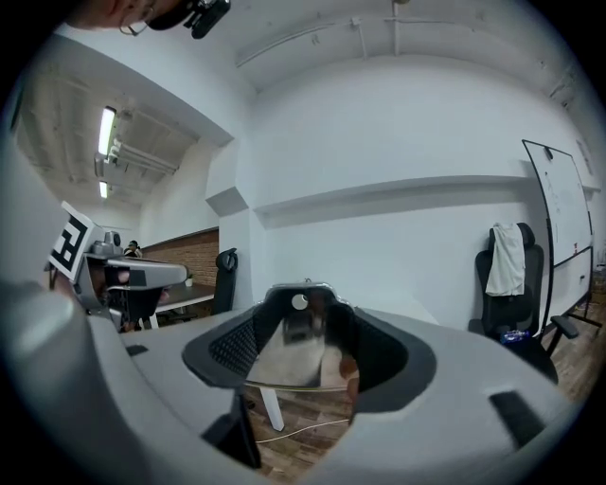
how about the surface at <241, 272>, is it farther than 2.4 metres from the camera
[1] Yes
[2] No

[2] No

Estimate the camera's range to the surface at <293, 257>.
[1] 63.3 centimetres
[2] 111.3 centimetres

[2] 111.3 centimetres

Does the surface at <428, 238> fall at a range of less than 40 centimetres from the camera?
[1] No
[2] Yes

[1] No

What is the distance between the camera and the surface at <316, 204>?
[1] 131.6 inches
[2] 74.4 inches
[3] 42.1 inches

[3] 42.1 inches

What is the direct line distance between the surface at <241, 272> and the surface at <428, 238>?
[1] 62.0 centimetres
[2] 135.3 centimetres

[2] 135.3 centimetres

